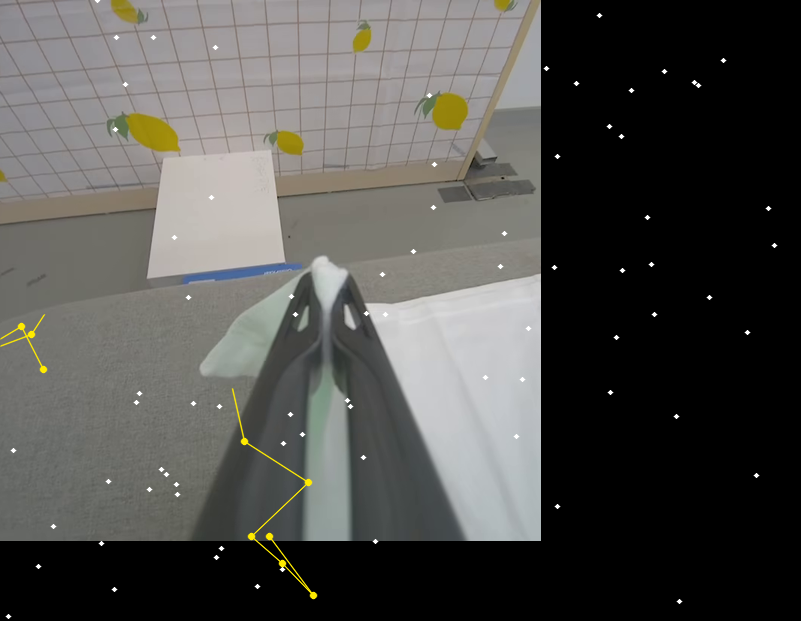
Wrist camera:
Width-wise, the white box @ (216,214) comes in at 22cm.
